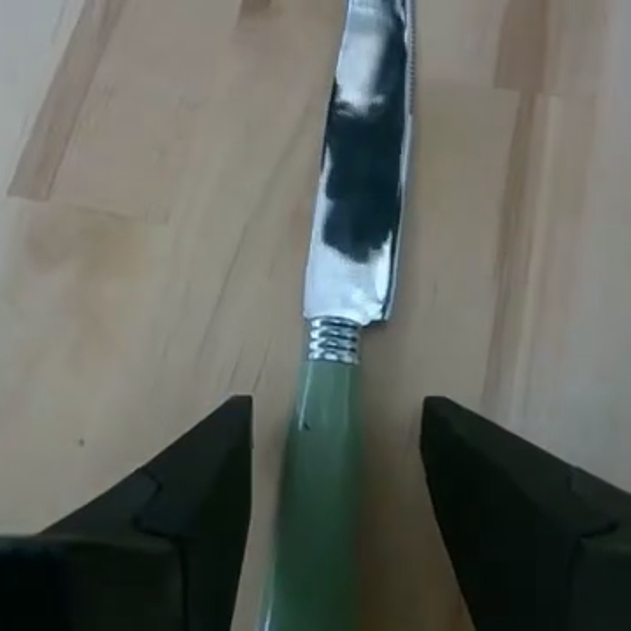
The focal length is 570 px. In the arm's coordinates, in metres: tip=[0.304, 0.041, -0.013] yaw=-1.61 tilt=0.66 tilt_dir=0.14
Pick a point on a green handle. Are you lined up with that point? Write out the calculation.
Green handle: at (312, 579)
Where the gripper would land if it went straight down: (341, 419)
Offset right in the picture ≈ -0.006 m
Offset up in the picture ≈ -0.028 m
Picture right, in the arm's axes = (cos(yaw), sin(yaw)) = (cos(-1.61), sin(-1.61)) = (-0.039, -0.999)
Picture up, in the arm's axes = (-sin(yaw), cos(yaw)) = (0.999, -0.039)
Move = offset right × picture right + offset up × picture up = -0.006 × (-0.039, -0.999) + (-0.028) × (0.999, -0.039) = (-0.028, 0.007) m
Target = tip + move = (0.304, 0.041) + (-0.028, 0.007) = (0.276, 0.048) m
Distance to move = √((-0.028)² + 0.007²) = 0.029 m
Lined up (within 0.02 m)? 0.029 ≥ 0.02, so no
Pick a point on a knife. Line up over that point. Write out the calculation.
Knife: at (367, 132)
Where the gripper would land if it went straight down: (341, 419)
Offset right in the picture ≈ 0.008 m
Offset up in the picture ≈ 0.060 m
Picture right, in the arm's axes = (cos(yaw), sin(yaw)) = (cos(-1.61), sin(-1.61)) = (-0.039, -0.999)
Picture up, in the arm's axes = (-sin(yaw), cos(yaw)) = (0.999, -0.039)
Move = offset right × picture right + offset up × picture up = 0.008 × (-0.039, -0.999) + 0.060 × (0.999, -0.039) = (0.060, -0.010) m
Target = tip + move = (0.304, 0.041) + (0.060, -0.010) = (0.364, 0.031) m
Distance to move = √(0.060² + (-0.010)²) = 0.061 m
Lined up to begin with (within 0.02 m)? 0.061 ≥ 0.02, so no
